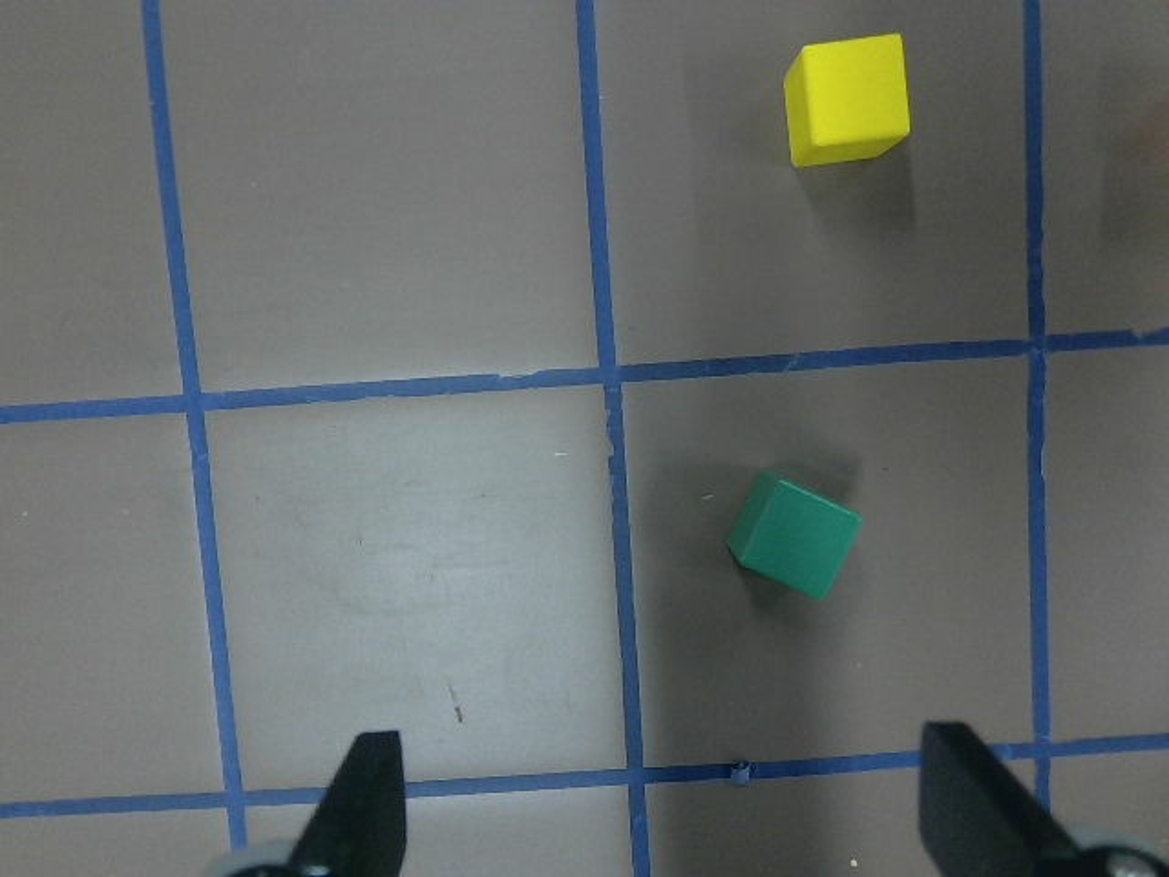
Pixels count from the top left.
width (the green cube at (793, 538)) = 6cm
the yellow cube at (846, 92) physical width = 6cm
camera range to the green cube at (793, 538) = 44cm
